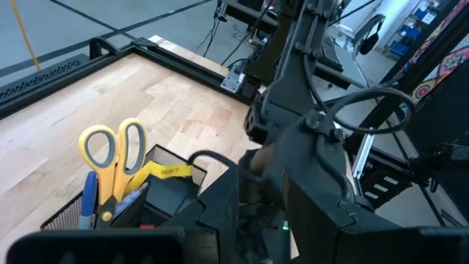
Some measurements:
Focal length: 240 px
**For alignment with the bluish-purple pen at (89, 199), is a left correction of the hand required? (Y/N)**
Y.

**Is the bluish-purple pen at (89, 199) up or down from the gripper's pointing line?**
Down.

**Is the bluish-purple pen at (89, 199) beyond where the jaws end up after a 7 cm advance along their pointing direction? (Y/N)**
Y.

